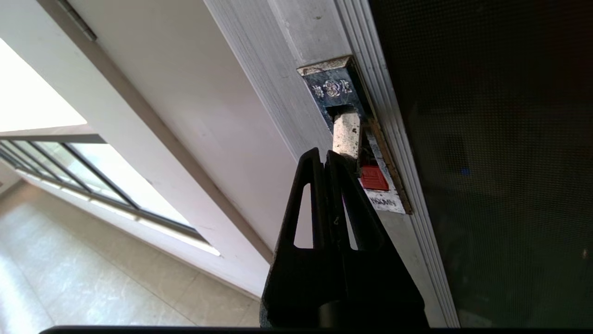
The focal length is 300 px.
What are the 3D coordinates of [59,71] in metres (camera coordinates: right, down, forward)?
(-0.617, -0.246, 0.773)

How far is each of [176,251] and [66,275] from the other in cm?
168.4

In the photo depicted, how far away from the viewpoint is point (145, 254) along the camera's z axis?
254.2 centimetres

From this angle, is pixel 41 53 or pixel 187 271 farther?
pixel 187 271

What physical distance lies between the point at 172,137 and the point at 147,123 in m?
0.07

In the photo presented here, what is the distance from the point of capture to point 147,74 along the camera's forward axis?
61.9 centimetres

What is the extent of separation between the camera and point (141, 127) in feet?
2.48

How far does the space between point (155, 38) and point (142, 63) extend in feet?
0.35

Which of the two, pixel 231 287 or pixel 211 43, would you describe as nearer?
pixel 211 43

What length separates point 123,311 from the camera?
2173 millimetres

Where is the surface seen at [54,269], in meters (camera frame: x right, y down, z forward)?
(-2.481, 1.059, 3.041)

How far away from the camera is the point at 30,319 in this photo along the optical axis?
260.1cm

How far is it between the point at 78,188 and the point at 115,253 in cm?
77.2

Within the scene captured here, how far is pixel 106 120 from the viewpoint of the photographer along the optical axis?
85.7cm

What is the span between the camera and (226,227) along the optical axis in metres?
1.01

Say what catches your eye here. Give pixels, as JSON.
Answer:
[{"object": "pale latch lever", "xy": [347, 132]}, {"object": "red button", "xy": [375, 178]}]

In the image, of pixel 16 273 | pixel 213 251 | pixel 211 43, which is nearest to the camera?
pixel 211 43

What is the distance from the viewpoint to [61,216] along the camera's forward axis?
391.8 cm
